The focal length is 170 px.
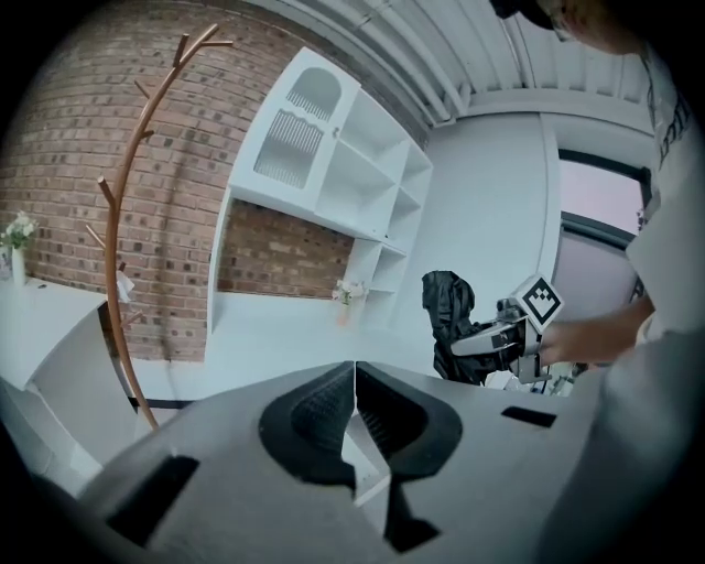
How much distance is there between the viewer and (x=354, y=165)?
70.0cm

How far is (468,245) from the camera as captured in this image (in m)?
1.01

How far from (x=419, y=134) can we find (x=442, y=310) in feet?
5.80

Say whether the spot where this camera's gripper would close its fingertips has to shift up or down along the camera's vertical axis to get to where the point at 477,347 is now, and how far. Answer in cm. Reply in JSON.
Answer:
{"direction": "down", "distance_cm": 3.8}

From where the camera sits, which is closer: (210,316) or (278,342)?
(210,316)

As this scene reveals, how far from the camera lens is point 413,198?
2.930 ft

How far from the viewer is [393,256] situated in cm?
110.5

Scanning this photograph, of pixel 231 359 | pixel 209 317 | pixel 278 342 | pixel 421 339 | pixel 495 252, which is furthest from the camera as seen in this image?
pixel 421 339

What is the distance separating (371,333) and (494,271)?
34.53 inches

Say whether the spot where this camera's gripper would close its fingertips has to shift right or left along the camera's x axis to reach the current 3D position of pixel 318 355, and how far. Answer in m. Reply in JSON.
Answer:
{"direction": "left", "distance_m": 0.139}

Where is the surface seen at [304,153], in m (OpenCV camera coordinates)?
(-0.173, -0.460, 0.494)

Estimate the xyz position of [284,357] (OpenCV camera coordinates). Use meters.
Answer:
(-0.237, 0.262, 0.526)

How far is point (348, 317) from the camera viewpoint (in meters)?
0.91

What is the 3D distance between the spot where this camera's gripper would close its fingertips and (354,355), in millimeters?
617

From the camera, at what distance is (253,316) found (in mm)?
702

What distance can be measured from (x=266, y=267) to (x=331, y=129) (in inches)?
27.47

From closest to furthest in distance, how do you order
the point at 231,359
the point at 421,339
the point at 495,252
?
the point at 231,359 < the point at 495,252 < the point at 421,339

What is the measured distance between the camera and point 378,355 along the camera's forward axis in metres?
0.72

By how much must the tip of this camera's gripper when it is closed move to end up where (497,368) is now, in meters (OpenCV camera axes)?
(0.210, 0.077, 0.078)

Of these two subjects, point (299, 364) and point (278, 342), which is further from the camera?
point (278, 342)

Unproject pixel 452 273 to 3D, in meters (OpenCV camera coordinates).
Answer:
(0.166, -0.015, 0.255)

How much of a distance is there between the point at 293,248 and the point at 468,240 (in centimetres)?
115.2

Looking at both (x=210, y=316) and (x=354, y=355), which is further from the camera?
(x=354, y=355)

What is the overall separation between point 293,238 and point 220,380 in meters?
0.72

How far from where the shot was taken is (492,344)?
0.598 ft

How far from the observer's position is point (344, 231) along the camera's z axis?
910mm

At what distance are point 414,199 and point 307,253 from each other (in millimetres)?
713
